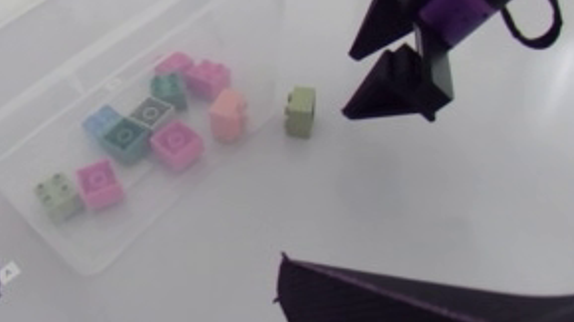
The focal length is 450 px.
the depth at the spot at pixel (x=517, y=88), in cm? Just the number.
45
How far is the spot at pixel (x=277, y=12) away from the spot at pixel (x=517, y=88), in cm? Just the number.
29
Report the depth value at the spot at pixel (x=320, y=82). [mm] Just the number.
448
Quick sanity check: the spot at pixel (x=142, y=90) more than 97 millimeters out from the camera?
yes
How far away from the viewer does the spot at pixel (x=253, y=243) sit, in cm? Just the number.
33
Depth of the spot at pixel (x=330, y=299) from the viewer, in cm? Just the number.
9
